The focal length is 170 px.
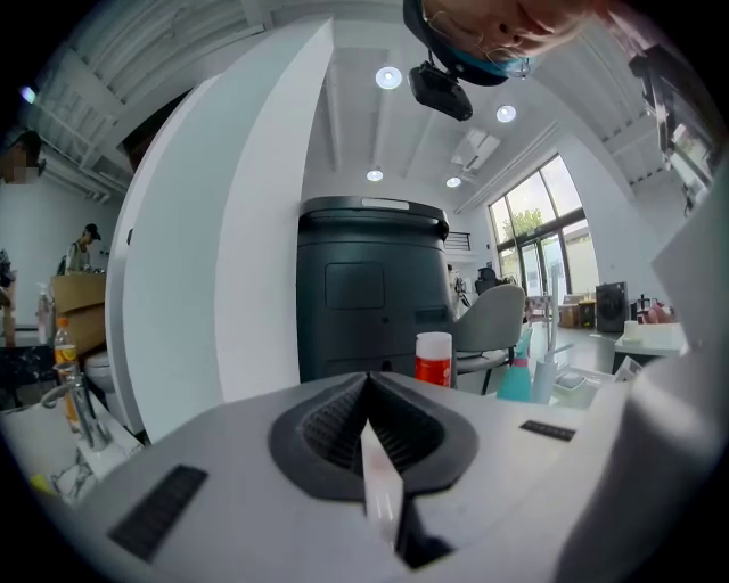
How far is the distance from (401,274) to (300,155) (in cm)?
40.9

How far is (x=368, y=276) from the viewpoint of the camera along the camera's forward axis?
1.467ft

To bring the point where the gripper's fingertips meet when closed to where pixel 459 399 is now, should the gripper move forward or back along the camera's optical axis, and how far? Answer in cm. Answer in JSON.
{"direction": "back", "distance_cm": 4.4}

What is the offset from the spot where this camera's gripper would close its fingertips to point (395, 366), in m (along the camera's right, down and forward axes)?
(0.072, 0.150, 0.323)

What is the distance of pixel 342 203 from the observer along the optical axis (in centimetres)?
39.7

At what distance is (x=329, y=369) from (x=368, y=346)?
0.117 metres

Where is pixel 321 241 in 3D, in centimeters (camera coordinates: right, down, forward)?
(-11.8, -13.0, 44.4)

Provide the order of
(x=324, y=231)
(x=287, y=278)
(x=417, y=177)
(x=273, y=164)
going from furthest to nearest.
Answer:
(x=417, y=177) > (x=324, y=231) > (x=287, y=278) > (x=273, y=164)

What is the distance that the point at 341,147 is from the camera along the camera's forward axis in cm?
458.3

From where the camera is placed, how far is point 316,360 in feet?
1.363

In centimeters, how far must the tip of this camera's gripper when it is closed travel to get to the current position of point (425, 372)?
17.9

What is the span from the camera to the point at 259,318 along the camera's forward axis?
21.2 cm

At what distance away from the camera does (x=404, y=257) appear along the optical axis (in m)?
0.475

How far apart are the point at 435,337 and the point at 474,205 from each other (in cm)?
775.3

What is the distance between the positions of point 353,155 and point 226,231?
660.6cm

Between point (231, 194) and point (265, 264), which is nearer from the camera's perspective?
point (231, 194)

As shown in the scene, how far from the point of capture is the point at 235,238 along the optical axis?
0.514 ft

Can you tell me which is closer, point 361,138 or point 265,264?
point 265,264

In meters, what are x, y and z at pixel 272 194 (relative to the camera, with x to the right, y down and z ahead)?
(-0.150, -0.155, 0.236)

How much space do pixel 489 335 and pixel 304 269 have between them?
2.396 feet

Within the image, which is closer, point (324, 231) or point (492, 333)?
point (324, 231)

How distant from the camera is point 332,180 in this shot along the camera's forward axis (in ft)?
17.735

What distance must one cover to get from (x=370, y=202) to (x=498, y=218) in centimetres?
735.5

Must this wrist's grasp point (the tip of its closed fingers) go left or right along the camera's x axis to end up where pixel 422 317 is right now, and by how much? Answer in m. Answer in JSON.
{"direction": "right", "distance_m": 0.150}

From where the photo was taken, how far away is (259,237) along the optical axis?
209mm

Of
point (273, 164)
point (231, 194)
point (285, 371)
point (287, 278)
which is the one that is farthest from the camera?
point (287, 278)

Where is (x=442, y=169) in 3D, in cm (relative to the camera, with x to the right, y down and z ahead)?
(276.9, -438.5, 514.6)
